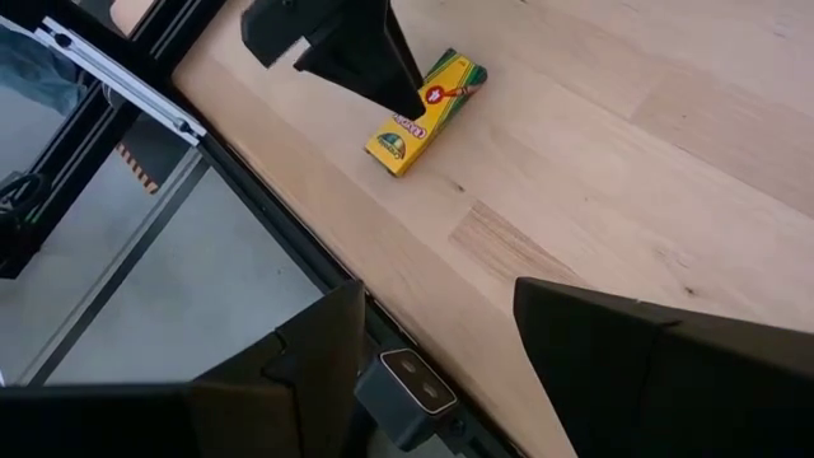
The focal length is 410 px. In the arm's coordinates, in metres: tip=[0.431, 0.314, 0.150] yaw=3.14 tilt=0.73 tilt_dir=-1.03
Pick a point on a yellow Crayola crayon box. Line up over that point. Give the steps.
Yellow Crayola crayon box: pixel (455, 78)
Where the gripper would land: (535, 318)
Error right in the picture ~ -0.040 m
Error up in the picture ~ 0.169 m
Picture right, in the arm's axes = (cos(yaw), sin(yaw)) = (cos(3.14), sin(3.14)) = (-1.000, 0.002)
Picture up, in the arm's axes = (-sin(yaw), cos(yaw)) = (-0.002, -1.000)
Move = error right * picture right + error up * picture up = -0.040 * (-1.000, 0.002) + 0.169 * (-0.002, -1.000) = (0.040, -0.169) m
Goal = tip + move = (0.431, 0.314) + (0.040, -0.169) = (0.471, 0.145) m
Distance to move = sqrt(0.040**2 + (-0.169)**2) = 0.174 m
Lined up to begin with (within 0.02 m)? 0.174 >= 0.02, so no
